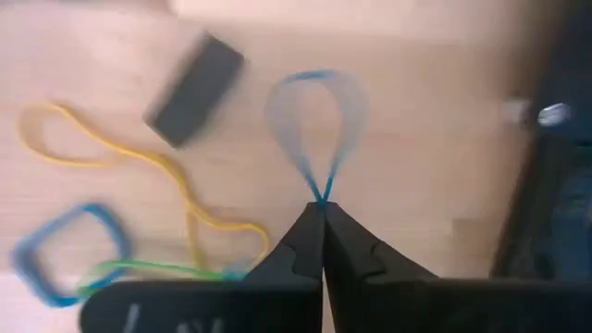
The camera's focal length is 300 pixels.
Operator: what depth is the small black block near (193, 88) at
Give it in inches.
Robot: approximately 5.6 in
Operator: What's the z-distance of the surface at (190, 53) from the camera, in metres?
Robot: approximately 0.137 m
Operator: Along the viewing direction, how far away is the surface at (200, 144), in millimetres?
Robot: approximately 149 mm
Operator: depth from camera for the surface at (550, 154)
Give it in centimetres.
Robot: approximately 14.9 cm
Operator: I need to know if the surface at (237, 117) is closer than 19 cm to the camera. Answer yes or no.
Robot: yes
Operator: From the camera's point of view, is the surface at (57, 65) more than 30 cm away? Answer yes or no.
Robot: no
